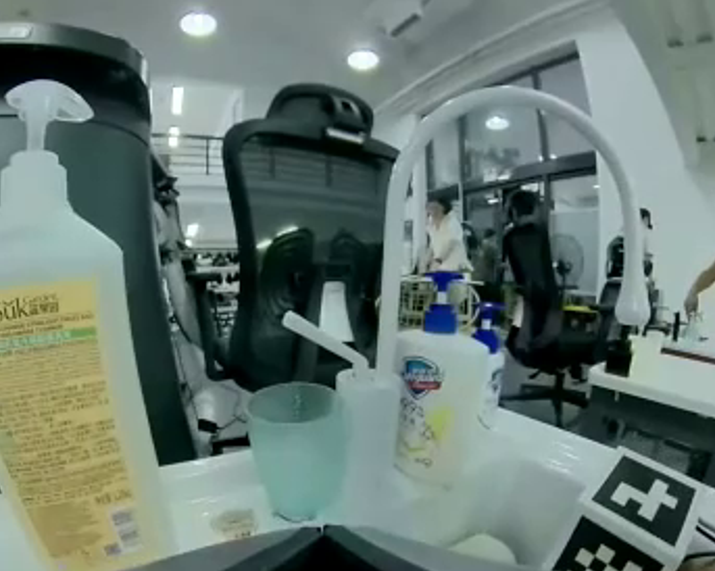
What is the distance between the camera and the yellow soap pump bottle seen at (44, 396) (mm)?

103 mm

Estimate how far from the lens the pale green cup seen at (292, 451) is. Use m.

0.205 m

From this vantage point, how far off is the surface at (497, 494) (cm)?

29.7 cm

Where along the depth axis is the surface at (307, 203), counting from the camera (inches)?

30.6 in

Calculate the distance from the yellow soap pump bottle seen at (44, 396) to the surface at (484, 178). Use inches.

239.3 in

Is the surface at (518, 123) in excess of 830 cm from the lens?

no

